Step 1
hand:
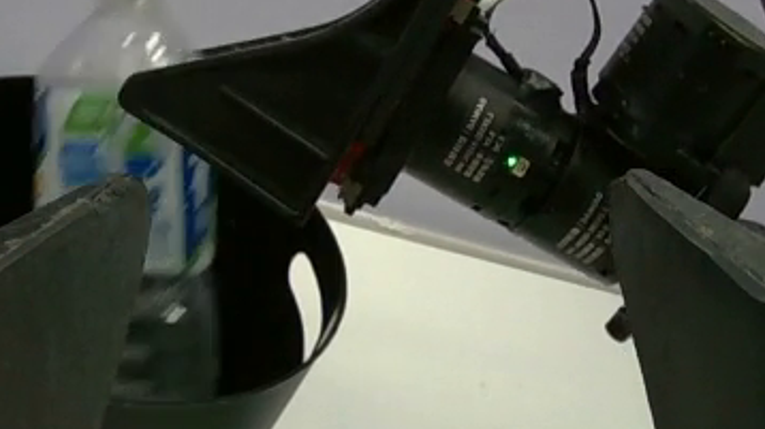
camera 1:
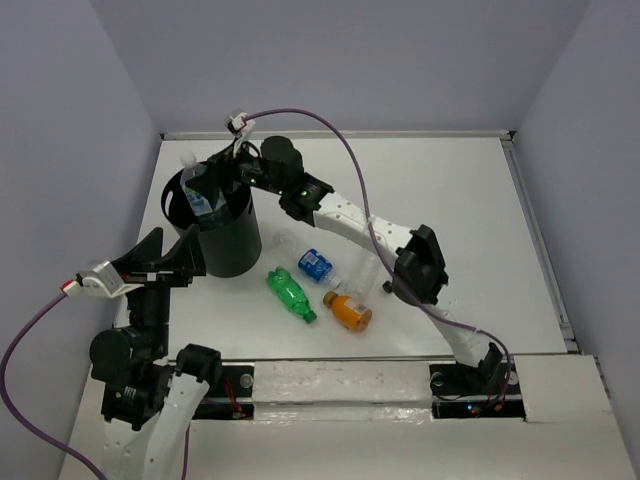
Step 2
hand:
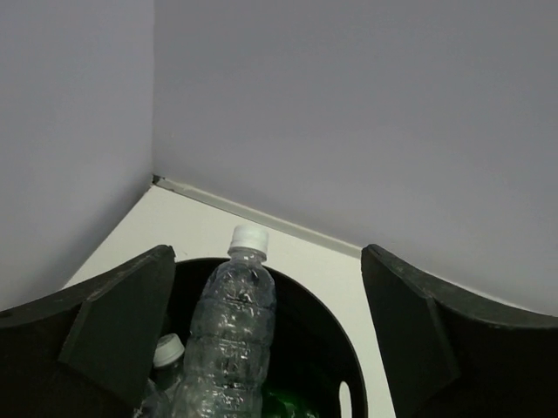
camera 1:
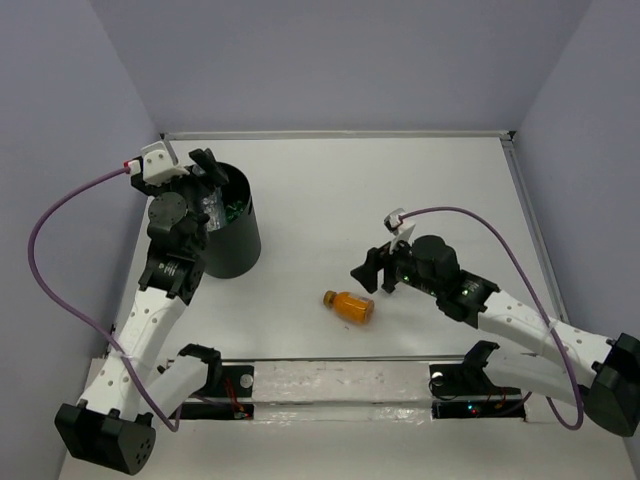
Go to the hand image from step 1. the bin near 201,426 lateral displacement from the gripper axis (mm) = left by 65
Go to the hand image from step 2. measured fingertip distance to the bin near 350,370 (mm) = 161
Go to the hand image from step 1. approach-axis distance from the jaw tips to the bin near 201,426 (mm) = 9
